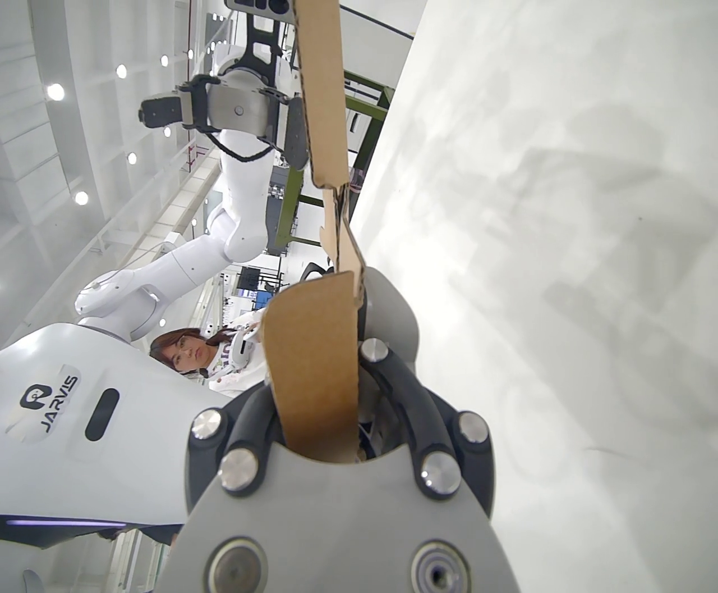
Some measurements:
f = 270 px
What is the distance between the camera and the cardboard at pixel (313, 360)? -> 7.0 cm.
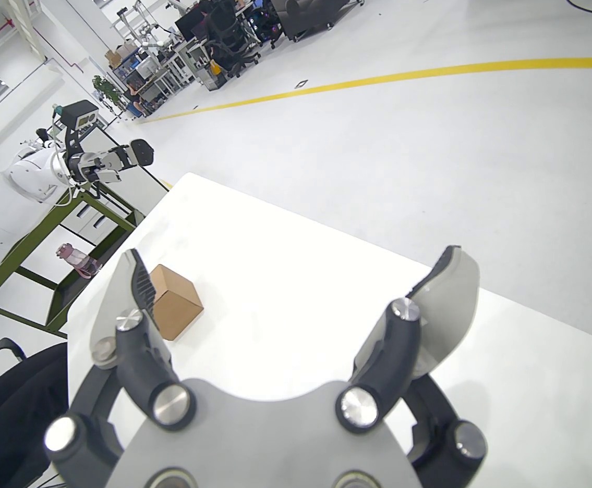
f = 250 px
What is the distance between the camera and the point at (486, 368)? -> 21.7 cm.
